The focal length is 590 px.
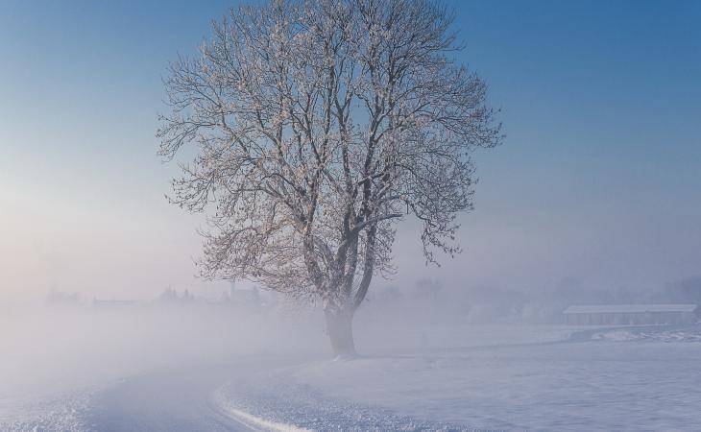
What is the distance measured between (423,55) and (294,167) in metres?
6.39

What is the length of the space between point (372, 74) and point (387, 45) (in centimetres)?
121

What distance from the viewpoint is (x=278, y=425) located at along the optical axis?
11.9 meters

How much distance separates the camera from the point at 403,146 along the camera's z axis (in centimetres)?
1997

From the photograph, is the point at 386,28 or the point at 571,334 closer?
the point at 386,28

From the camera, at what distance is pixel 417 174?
66.0ft

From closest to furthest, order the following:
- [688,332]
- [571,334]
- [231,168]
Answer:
[231,168]
[688,332]
[571,334]

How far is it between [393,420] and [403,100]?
1258cm

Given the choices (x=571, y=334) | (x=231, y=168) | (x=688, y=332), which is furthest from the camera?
(x=571, y=334)

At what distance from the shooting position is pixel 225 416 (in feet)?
45.8

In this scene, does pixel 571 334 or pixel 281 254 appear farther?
pixel 571 334

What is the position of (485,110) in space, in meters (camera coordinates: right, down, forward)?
(4.94, -3.85, 21.42)

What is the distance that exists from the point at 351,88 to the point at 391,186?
3.81 metres

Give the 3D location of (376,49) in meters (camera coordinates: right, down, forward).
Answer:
(0.94, -5.93, 20.83)

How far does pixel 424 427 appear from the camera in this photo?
411 inches

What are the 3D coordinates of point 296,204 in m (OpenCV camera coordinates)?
(-1.93, -0.39, 20.78)

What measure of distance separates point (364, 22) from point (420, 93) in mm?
3218

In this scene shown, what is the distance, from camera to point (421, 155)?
795 inches

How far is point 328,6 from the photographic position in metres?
21.0

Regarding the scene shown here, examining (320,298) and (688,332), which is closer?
(320,298)

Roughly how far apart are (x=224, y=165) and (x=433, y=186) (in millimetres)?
7276

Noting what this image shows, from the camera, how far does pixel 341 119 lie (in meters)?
21.3

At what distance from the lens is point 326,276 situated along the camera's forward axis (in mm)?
21109
